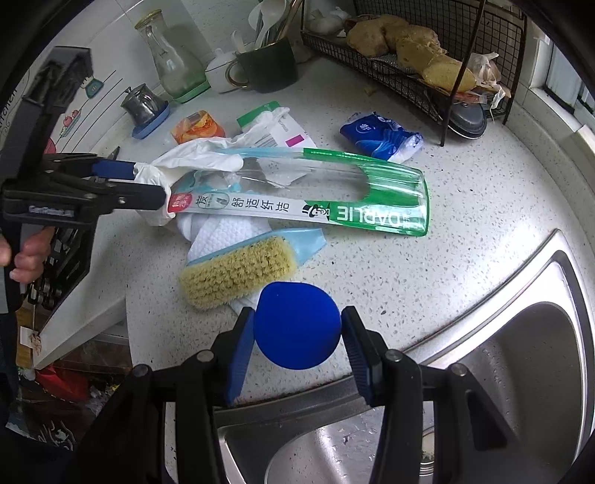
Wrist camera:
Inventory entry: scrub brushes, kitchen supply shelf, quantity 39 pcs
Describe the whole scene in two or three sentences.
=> A speckled pale counter curves around a metal sink, with a brush, a green-and-clear DARLIE package and other small packets lying on it. Behind them are a dark mug of utensils, a glass bottle and a black wire rack holding brown, lumpy items. Black gripper jaws hold a round blue object in the foreground, and a second black device with a hand near it reaches in from the left.
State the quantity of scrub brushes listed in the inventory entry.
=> The entry lists 39 pcs of scrub brushes.
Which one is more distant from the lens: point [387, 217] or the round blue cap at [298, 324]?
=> point [387, 217]
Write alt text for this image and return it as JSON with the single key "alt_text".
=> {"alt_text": "Wrist-camera view of a black gripper holding a round blue object near a kitchen sink, with a scrub brush and green-and-clear packaging on the speckled counter."}
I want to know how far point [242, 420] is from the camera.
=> 5.4 in
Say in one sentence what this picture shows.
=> A gripper holds a round blue object above a cluttered kitchen counter beside a stainless steel sink.
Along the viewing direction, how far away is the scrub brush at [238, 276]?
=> 5.9 in
